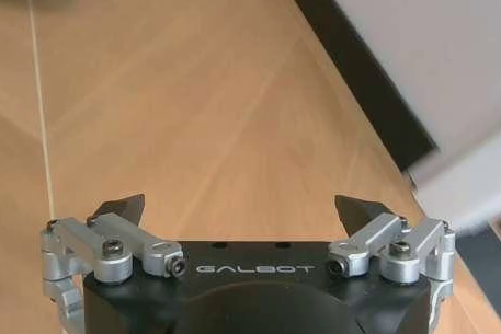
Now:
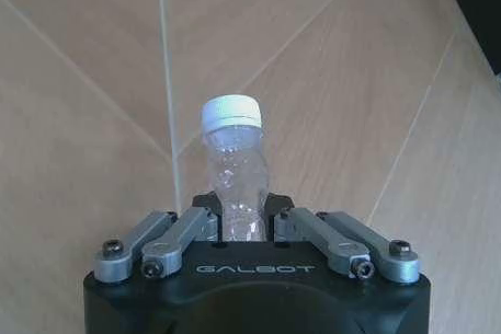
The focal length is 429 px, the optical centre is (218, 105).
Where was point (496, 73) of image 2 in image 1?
[402, 172]
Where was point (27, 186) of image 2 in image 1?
out of view
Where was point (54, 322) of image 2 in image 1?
out of view
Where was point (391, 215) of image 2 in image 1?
out of view
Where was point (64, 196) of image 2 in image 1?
out of view
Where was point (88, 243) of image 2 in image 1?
out of view
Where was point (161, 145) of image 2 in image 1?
out of view
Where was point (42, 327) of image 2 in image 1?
out of view
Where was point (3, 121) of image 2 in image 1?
out of view
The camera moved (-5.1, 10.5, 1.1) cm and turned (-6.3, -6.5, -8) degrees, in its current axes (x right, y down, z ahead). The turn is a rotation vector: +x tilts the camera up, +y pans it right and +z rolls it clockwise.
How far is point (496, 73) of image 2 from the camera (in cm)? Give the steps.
In image 1: (402, 172)
Lens distortion: small
Corrected for the turn = (402, 172) rotated by (6.3, 6.5, 8) degrees = (451, 156)
Disparity in y = 156 - 73 = 83 px
Pixels from centre = 156 - 105 = 51 px
Depth = (focal length * move down - pixels from centre * move ahead) / disparity = (429 * 10.5 - 51 * 1.1) / 83 = (4504.5 - 56.1) / 83 = 4448.4 / 83 = 53.6 cm
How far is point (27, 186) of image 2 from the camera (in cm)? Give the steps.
In image 1: out of view, so can't triangulate
Depth by eye: about 23.7 cm
